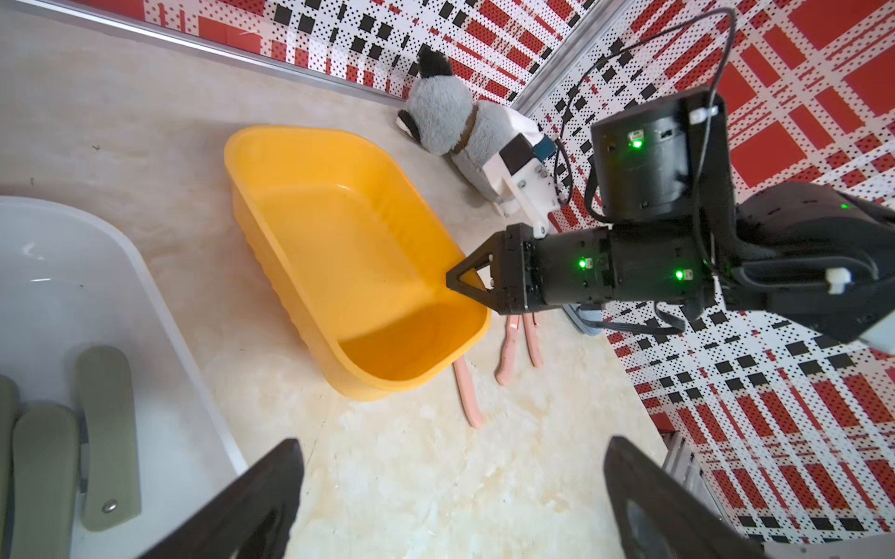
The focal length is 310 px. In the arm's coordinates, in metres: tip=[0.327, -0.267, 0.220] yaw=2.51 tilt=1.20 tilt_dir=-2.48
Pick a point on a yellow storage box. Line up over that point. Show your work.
Yellow storage box: pixel (355, 249)
Spot straight below the gripper: (288, 496)
Gap right in the picture ≈ 0.004 m
Gap up in the picture ≈ 0.209 m
Picture right, in the arm's axes = (cos(yaw), sin(yaw)) = (cos(2.51), sin(2.51)) = (-0.807, 0.590)
Picture up, in the arm's axes = (-sin(yaw), cos(yaw)) = (-0.590, -0.807)
Move = gap right · picture right + gap up · picture up = 0.004 · (-0.807, 0.590) + 0.209 · (-0.590, -0.807) = (-0.127, -0.166) m
New position = tip + move = (0.327, -0.267) + (-0.127, -0.166) = (0.200, -0.433) m
Length of the move = √((-0.127)² + (-0.166)²) = 0.209 m
Lined up before the move (within 0.02 m)? 0.209 ≥ 0.02, so no
